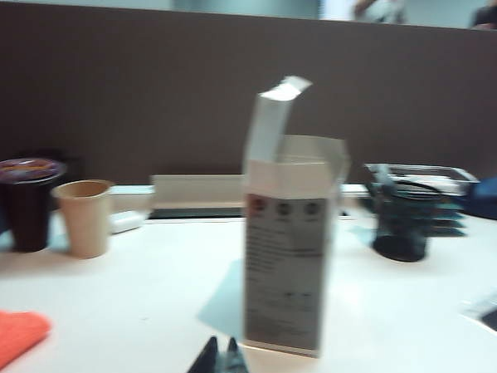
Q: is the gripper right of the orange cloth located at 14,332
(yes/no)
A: yes
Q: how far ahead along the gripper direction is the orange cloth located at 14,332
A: Estimated 18.4 centimeters.
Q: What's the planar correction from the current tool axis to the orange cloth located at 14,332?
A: Move 22.3 centimeters left and 20.2 centimeters down.
